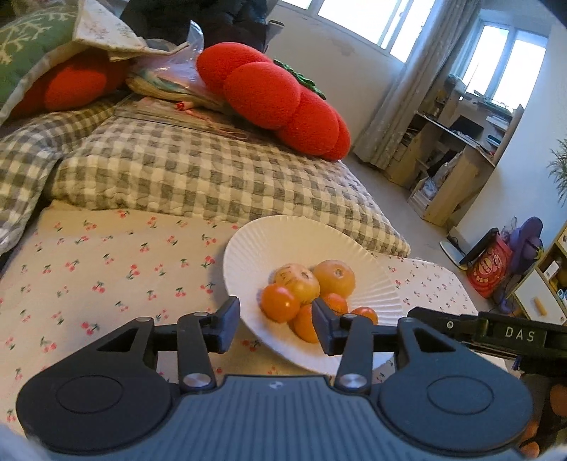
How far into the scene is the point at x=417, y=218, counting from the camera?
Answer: 180 centimetres.
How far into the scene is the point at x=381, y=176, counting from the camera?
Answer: 223 centimetres.
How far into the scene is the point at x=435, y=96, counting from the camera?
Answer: 195 centimetres.
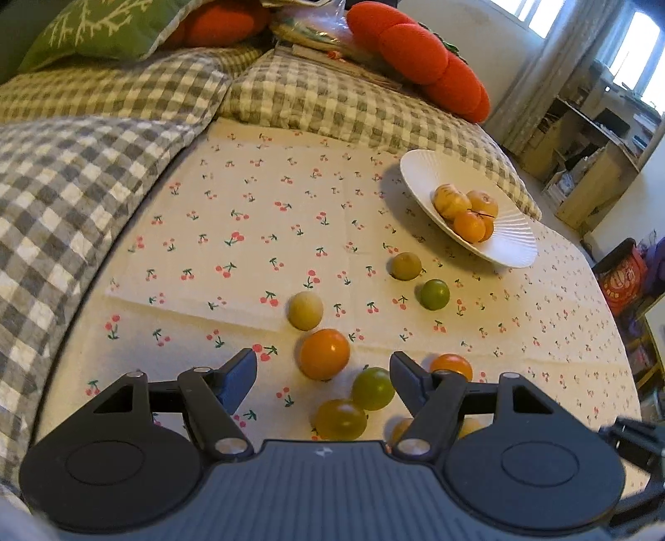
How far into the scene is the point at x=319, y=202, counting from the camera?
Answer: 32 centimetres.
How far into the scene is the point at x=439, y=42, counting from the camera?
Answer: 41 centimetres.
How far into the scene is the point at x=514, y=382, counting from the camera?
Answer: 8 centimetres.
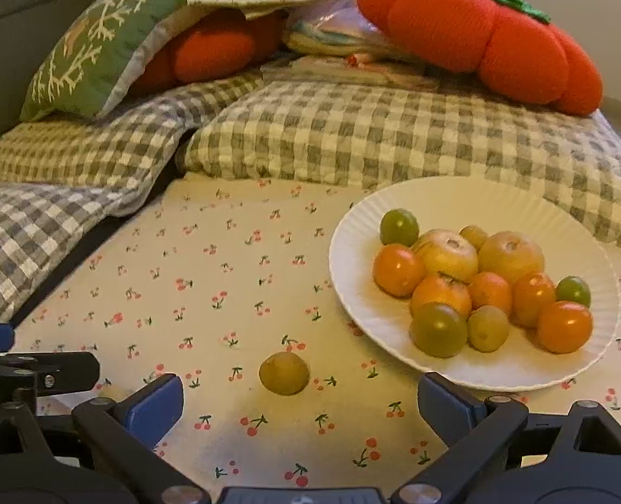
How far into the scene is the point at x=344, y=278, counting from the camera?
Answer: 26 centimetres.
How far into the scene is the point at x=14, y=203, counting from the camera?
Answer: 36 centimetres.
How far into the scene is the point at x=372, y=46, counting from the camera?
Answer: 55 centimetres.
